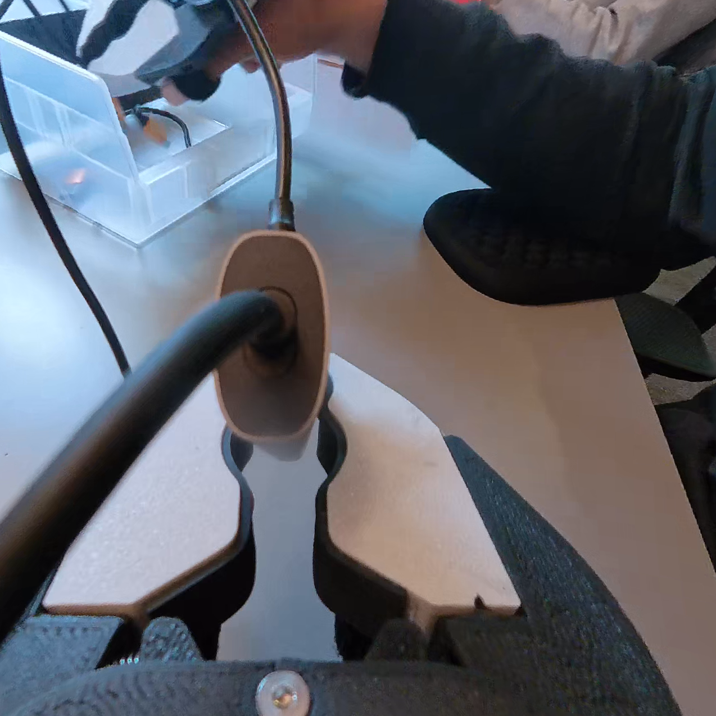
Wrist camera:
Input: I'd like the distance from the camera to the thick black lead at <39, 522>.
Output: approximately 3.9 cm
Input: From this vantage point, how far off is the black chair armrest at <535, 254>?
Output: approximately 36.3 cm
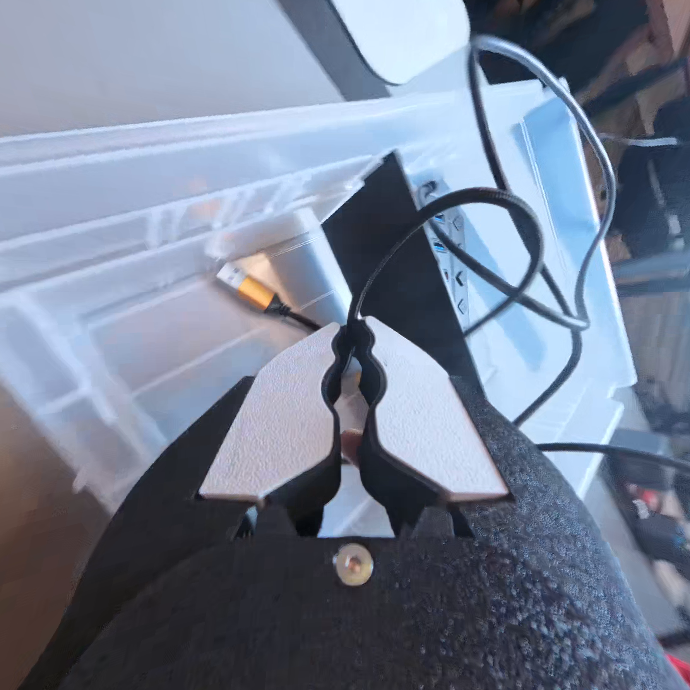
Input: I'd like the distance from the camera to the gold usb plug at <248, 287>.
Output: approximately 16.7 cm
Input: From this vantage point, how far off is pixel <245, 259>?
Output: approximately 17.9 cm
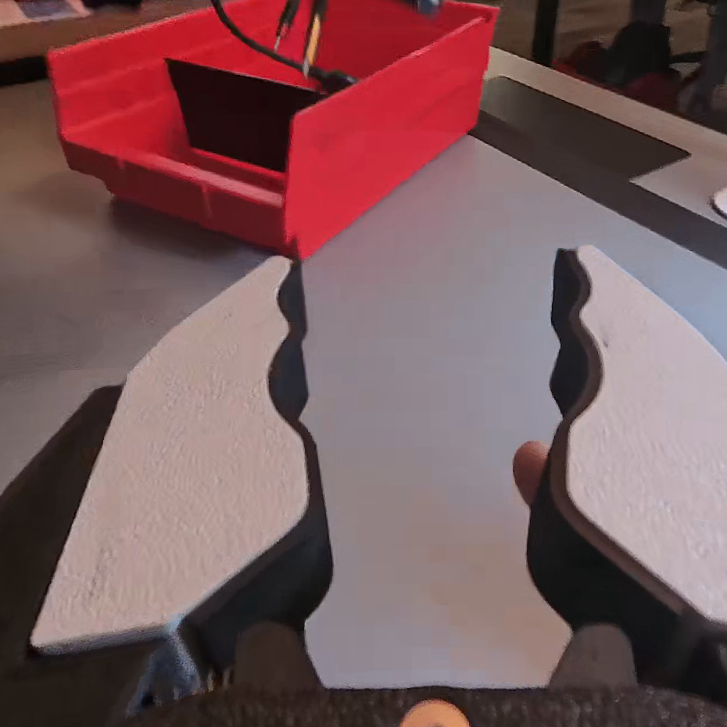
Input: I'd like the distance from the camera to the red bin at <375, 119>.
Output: approximately 40.6 cm
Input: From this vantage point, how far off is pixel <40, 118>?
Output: approximately 62.0 cm
